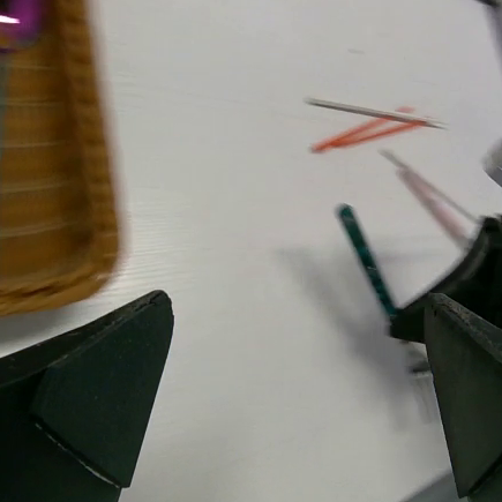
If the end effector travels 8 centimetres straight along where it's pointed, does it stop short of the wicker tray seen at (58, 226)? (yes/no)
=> yes
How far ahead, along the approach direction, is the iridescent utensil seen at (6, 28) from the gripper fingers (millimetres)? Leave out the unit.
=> 203
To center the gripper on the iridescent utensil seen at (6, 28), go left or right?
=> left
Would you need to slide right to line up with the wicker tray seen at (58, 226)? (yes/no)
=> no
